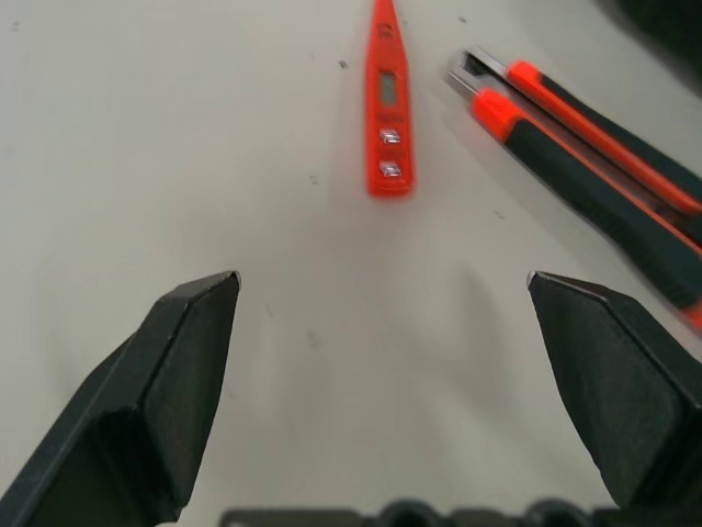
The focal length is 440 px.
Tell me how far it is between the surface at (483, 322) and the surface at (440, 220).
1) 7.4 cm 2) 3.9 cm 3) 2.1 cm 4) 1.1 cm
2
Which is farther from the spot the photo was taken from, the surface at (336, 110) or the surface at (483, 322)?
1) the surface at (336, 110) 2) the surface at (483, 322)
1
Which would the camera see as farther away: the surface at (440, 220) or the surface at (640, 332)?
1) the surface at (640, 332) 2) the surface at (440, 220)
2
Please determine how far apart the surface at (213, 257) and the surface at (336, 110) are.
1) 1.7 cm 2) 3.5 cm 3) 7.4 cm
3
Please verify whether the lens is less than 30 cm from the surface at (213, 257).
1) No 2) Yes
2
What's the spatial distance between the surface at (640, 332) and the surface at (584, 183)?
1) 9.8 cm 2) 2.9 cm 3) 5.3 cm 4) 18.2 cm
1
